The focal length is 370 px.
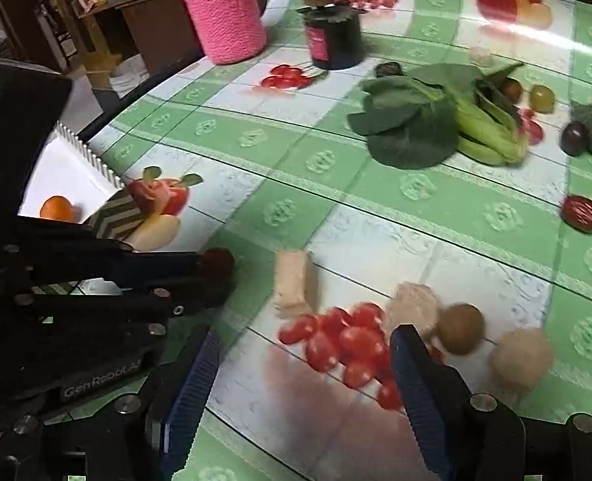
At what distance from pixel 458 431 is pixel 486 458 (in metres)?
0.01

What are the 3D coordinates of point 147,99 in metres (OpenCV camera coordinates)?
(-0.174, -0.165, 0.387)

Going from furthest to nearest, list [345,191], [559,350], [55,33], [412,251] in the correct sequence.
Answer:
1. [55,33]
2. [345,191]
3. [412,251]
4. [559,350]

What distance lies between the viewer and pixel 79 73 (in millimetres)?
3150

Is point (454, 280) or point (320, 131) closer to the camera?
point (454, 280)

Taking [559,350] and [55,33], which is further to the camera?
[55,33]

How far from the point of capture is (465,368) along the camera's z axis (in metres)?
0.15

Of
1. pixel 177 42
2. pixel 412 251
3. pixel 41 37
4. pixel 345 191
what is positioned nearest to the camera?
pixel 412 251

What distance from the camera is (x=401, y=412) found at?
146mm

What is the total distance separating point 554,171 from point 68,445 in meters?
0.29

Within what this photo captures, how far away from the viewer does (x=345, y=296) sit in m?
0.19

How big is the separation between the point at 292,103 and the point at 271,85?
4.9 centimetres

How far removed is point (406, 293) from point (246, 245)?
0.10 m

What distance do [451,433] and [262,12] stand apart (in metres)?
0.59

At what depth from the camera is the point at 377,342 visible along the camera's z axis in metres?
0.17

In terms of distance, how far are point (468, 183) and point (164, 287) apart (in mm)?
190

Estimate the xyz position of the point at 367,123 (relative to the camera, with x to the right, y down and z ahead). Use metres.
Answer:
(0.053, -0.088, 0.265)

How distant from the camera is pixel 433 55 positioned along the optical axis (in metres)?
0.34

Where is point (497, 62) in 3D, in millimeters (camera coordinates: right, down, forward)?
(209, -185, 312)

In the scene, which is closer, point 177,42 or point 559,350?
point 559,350

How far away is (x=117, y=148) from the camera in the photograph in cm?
33.4

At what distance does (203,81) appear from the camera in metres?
0.39

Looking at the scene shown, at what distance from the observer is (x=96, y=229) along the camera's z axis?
0.22m
